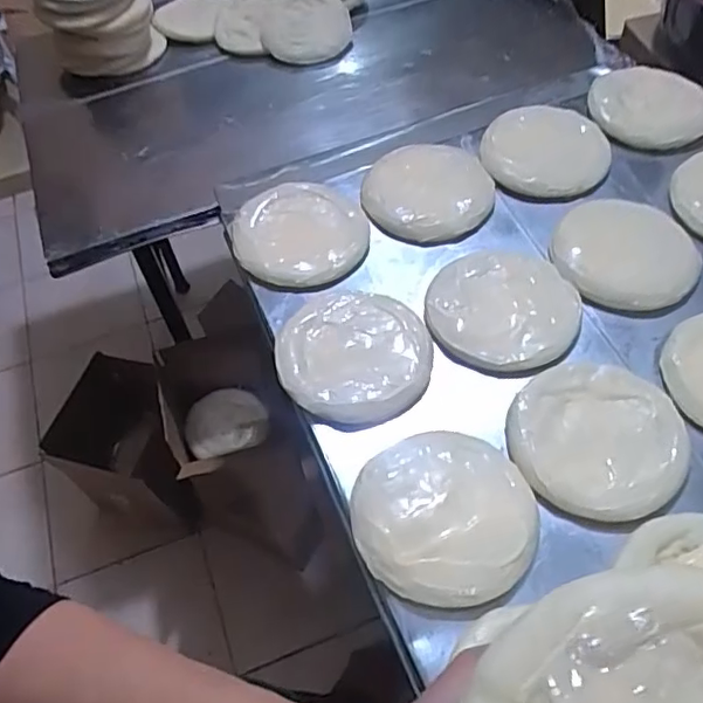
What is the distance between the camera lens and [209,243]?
170.5cm

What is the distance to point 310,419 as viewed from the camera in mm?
599

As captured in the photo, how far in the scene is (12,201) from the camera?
196.4 centimetres

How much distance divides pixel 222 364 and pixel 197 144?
0.381m

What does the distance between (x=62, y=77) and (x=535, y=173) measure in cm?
89.2

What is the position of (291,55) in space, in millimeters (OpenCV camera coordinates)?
(-96, -477, 1054)

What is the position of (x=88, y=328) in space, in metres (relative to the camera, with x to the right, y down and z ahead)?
(-0.701, -0.062, 1.737)

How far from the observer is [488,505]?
0.514 m

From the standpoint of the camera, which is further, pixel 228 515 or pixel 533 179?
pixel 228 515

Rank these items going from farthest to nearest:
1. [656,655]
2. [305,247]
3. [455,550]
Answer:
1. [305,247]
2. [455,550]
3. [656,655]

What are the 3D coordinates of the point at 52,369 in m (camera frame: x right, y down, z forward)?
(-0.772, 0.045, 1.681)

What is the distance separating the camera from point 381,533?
0.518 metres

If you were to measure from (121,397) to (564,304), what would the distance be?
0.936m

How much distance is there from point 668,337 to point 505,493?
245 millimetres

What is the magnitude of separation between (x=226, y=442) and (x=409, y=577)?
68.8cm

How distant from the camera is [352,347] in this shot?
2.035 feet

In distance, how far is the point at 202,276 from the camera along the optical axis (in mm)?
1787

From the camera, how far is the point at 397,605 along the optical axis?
1.646 feet

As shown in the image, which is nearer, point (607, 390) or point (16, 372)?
point (607, 390)

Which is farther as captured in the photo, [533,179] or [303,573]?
[303,573]

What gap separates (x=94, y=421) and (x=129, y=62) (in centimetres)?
64.6

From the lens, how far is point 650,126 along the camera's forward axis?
786mm

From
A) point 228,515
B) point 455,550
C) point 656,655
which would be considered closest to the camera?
point 656,655
